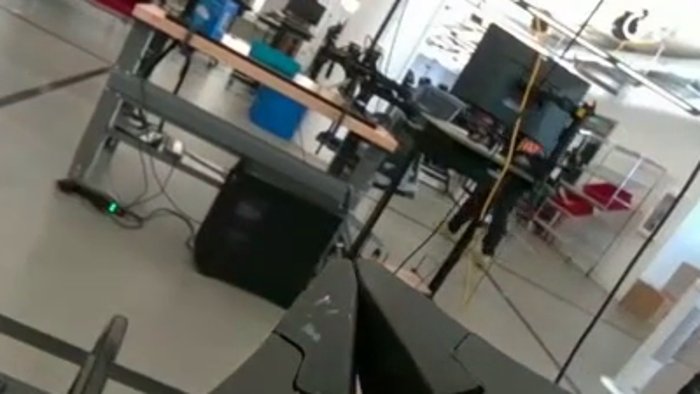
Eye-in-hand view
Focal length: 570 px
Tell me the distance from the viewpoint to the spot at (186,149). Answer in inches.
121.2 in
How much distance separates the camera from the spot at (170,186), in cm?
294.3 cm
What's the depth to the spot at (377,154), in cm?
256.8 cm
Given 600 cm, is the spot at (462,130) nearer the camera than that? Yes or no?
yes
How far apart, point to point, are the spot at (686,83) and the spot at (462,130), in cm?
382.8 cm
